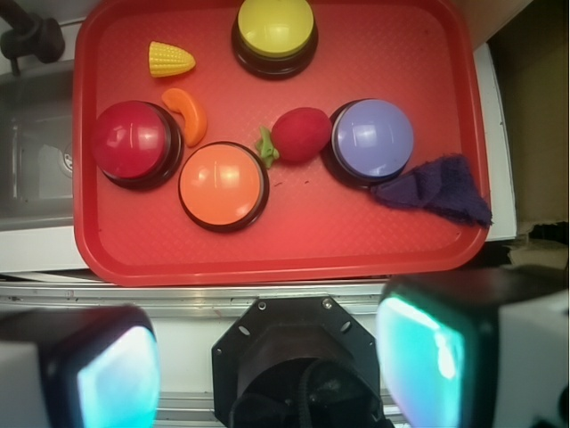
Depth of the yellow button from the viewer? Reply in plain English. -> About 0.263 m from the camera.
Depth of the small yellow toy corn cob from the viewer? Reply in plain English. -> About 0.277 m from the camera.
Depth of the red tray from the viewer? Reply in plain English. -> About 0.294 m from the camera.
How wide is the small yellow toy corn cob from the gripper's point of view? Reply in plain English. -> Around 0.029 m across.
